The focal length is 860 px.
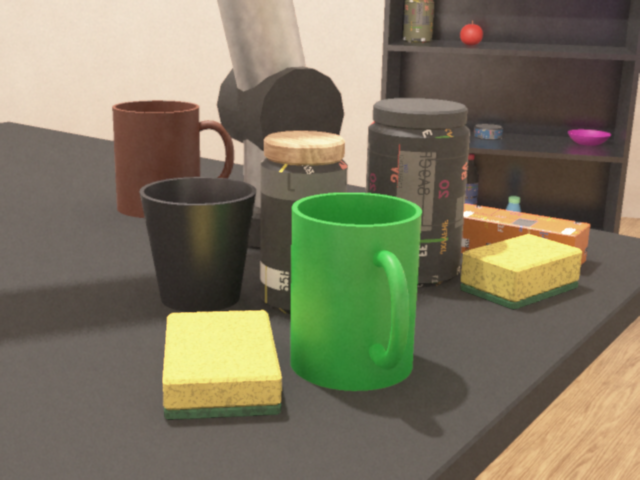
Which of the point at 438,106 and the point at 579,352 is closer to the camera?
the point at 579,352

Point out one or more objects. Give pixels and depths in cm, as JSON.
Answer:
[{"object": "jar", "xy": [424, 174], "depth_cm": 68.5}]

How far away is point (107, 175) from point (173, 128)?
0.781 feet

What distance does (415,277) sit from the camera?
1.781 feet

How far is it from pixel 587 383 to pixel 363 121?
6.848ft

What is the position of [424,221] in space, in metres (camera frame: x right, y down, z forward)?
(0.084, -0.015, 0.696)

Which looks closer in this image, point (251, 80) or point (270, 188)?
point (270, 188)

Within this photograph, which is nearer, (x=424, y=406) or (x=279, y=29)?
(x=424, y=406)

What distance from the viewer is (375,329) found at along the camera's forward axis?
528 millimetres

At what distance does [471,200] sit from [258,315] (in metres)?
2.188

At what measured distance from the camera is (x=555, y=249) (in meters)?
0.715

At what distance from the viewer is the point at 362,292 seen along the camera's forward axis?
51.9cm

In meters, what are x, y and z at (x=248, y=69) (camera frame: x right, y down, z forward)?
(-0.064, -0.153, 0.775)

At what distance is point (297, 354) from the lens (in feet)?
1.815

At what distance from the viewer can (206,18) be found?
4135 millimetres

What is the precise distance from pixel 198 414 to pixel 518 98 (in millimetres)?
2337

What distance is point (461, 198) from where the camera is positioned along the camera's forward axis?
0.711 metres

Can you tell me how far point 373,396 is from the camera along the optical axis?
531mm
